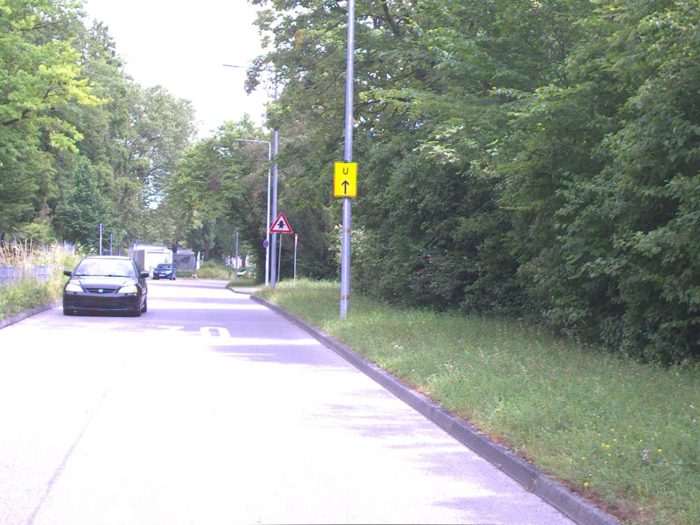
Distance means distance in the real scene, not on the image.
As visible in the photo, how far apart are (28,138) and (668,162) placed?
55382mm

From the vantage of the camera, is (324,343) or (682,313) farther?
(324,343)

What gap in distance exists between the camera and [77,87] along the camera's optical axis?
2668 inches

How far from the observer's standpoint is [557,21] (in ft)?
68.6

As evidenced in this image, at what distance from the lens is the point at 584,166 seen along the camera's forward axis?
17802mm

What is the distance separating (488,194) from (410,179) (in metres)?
1.44

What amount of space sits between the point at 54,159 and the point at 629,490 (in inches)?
2685

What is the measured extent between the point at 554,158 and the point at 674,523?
12.1 meters

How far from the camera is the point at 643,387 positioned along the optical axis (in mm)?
13028

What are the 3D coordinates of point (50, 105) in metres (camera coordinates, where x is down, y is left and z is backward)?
(-6.87, 13.20, -66.35)

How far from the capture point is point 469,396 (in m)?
13.5

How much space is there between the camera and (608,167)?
17903 mm

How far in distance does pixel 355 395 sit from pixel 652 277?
3416mm

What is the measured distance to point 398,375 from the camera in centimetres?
1679

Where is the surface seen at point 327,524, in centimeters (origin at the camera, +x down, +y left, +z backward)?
(142, 12, -819)

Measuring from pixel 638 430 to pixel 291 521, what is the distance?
2643 millimetres

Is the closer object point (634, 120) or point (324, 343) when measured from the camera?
point (634, 120)

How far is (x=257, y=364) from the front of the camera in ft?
64.9

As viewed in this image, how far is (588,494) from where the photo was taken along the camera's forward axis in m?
8.54

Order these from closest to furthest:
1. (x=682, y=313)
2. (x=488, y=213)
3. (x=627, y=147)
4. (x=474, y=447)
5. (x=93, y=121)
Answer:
(x=474, y=447) → (x=627, y=147) → (x=682, y=313) → (x=488, y=213) → (x=93, y=121)

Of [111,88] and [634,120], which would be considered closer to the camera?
[634,120]

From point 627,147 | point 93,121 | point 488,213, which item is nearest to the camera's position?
point 627,147

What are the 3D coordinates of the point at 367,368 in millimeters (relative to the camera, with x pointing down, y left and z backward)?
(1358, -227, -19317)
